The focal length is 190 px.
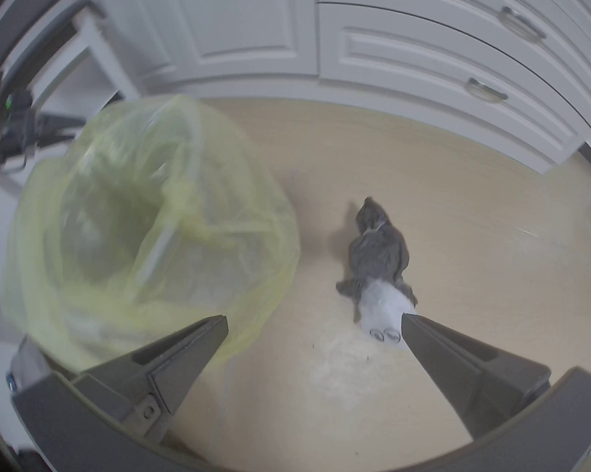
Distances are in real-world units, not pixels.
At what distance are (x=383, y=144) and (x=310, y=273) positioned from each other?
0.34 m

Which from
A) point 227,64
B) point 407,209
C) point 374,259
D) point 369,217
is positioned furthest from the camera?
point 227,64

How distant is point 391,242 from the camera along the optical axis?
0.20m

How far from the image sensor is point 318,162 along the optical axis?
388mm

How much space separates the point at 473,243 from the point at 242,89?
28.64 inches

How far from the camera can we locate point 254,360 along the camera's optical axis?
0.917ft

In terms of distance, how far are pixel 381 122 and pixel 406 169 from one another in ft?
0.53

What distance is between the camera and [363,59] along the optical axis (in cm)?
29.9

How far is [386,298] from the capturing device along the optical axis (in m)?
0.23

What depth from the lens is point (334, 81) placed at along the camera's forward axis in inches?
15.03

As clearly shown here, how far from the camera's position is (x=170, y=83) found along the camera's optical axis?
1.565ft

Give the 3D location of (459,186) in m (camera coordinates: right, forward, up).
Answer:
(0.373, 0.333, 0.109)

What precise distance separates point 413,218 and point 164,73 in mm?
851

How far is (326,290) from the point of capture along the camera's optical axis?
0.30 metres

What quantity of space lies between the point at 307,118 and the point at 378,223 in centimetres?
35.9

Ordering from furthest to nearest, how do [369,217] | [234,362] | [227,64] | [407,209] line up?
[227,64] → [407,209] → [234,362] → [369,217]

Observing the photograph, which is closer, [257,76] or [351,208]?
[351,208]

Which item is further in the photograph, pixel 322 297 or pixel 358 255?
pixel 322 297

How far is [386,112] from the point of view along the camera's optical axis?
419mm

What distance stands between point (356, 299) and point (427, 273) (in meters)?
0.15

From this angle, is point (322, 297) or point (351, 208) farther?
point (351, 208)

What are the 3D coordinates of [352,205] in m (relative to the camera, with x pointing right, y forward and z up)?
(0.108, 0.346, 0.057)

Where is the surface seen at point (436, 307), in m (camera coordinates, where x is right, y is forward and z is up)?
(0.242, 0.268, -0.129)
